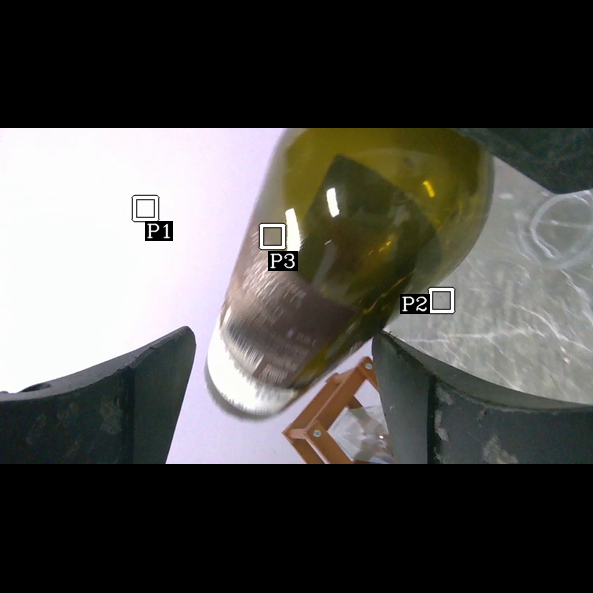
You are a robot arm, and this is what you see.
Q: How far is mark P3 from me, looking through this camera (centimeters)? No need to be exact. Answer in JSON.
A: {"result_cm": 10}
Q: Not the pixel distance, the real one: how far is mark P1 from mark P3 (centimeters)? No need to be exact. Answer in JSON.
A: {"result_cm": 52}
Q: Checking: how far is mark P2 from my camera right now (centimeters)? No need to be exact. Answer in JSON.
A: {"result_cm": 48}
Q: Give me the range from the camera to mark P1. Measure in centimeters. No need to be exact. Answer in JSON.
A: {"result_cm": 54}
